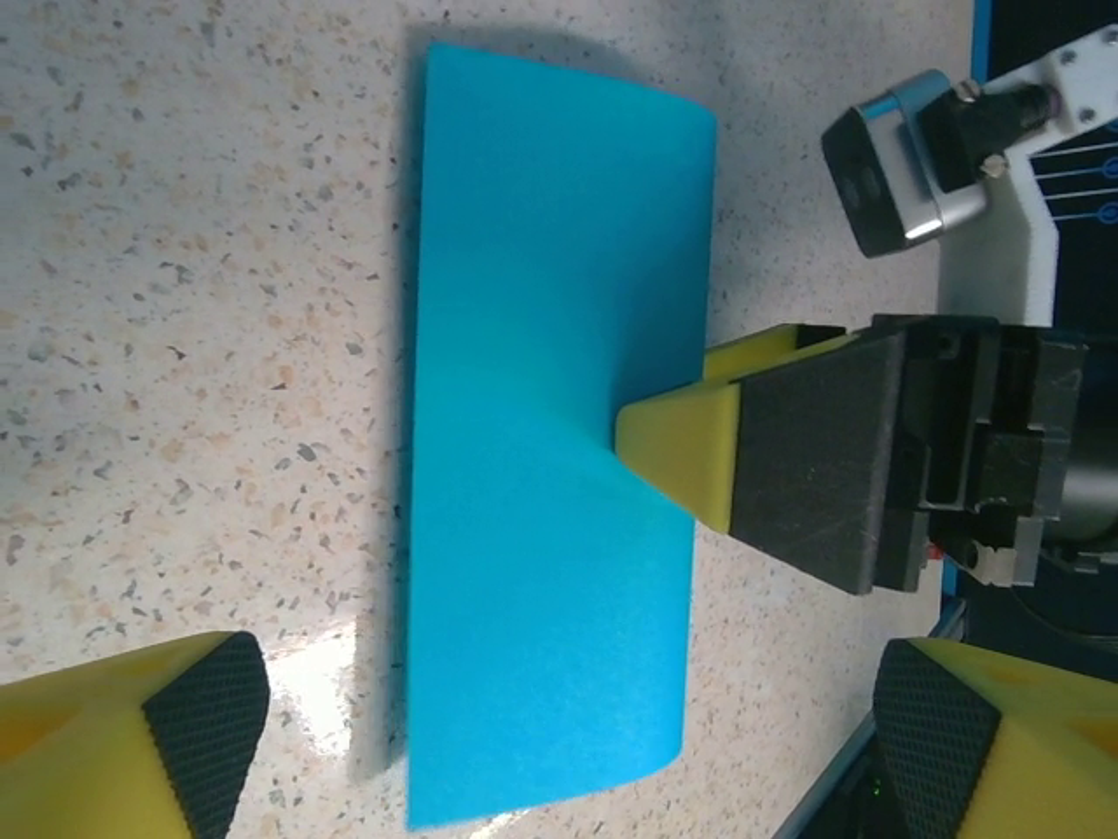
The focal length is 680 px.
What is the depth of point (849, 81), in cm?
36.3
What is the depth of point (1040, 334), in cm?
14.6
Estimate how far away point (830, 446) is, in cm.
15.0
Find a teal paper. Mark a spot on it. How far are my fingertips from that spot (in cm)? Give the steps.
Where the fingertips would meet: pixel (568, 668), depth ≈ 9.3 cm
Teal paper: pixel (568, 182), depth ≈ 17.9 cm
Forward = object depth − fingertip depth = 17.9 − 9.3 = 8.6 cm
Right of the fingertips ≈ 0.1 cm
Down from the fingertips ≈ -9.6 cm
Total distance = √(forward² + right² + down²) = √(8.6² + 0.1² + (-9.6)²) = 12.9 cm
